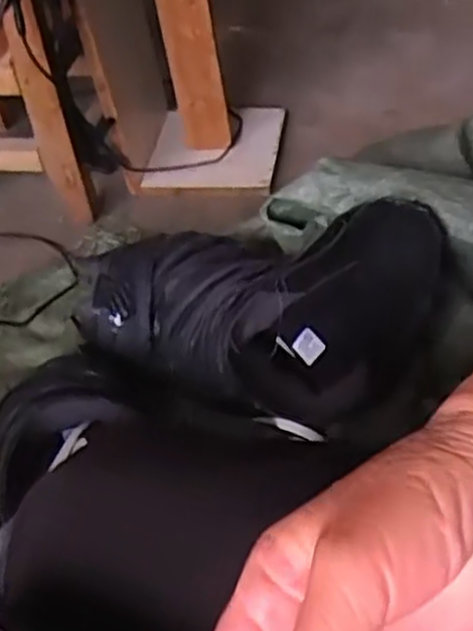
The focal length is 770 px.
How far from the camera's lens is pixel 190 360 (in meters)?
0.74

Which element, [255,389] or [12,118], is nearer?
[255,389]

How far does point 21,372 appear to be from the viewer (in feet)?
3.14

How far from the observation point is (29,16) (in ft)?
2.90

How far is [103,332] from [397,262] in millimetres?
324

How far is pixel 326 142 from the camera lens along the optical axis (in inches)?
52.74

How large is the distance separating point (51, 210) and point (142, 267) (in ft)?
1.38

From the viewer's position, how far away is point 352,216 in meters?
0.65

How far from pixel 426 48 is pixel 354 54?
0.13 metres

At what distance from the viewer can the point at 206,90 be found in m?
1.11

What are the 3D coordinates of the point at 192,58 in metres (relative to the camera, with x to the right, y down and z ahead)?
(-0.063, -0.367, 1.080)

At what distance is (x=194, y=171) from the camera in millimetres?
1157

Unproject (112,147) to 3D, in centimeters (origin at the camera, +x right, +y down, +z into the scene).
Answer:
(-17.6, -23.9, 108.7)

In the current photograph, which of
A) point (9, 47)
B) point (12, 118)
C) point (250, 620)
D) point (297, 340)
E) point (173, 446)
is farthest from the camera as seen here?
point (12, 118)

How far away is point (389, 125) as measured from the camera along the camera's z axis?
1.32m

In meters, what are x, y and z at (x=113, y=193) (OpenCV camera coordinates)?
(-0.187, -0.185, 1.163)

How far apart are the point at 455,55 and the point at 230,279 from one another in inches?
32.18

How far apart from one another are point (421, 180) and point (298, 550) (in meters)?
0.47

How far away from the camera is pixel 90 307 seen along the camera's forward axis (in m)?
0.84

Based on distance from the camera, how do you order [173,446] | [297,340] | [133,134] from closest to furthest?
[173,446] < [297,340] < [133,134]

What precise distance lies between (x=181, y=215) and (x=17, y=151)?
242mm

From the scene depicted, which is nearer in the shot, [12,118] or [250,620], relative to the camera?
[250,620]

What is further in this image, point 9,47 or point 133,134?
point 133,134
